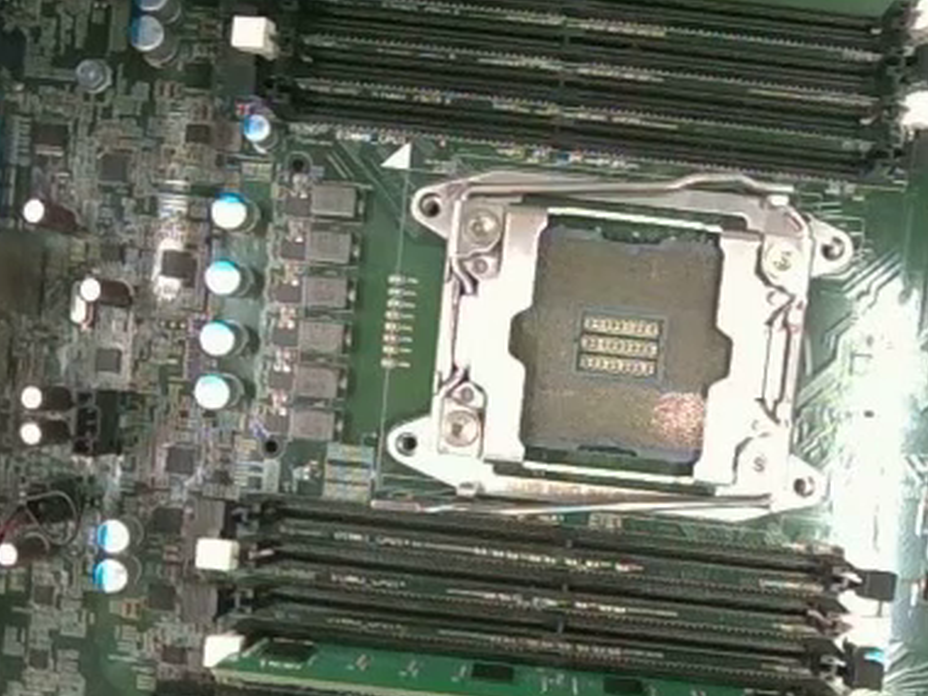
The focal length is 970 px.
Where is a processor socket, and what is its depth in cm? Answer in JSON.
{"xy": [621, 328], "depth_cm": 22.5}
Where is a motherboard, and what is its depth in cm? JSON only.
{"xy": [533, 326], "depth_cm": 22.4}
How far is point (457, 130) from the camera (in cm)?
22.3
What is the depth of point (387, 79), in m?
0.222
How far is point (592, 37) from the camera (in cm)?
22.1
